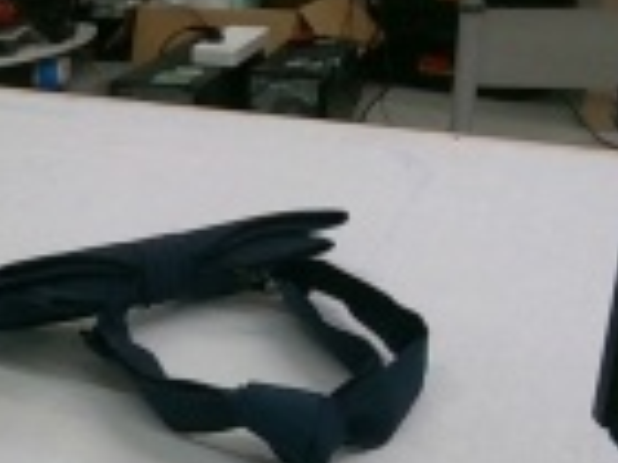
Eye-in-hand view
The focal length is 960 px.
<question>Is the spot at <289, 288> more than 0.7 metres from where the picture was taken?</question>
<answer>Nope</answer>
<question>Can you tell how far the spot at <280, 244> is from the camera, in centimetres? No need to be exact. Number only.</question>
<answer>29</answer>
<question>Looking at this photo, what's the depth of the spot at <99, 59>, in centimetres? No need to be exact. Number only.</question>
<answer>340</answer>
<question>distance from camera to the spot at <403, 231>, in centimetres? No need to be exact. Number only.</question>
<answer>35</answer>
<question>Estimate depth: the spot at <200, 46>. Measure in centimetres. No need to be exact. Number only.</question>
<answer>186</answer>
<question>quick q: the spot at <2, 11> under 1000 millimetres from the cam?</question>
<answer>Nope</answer>
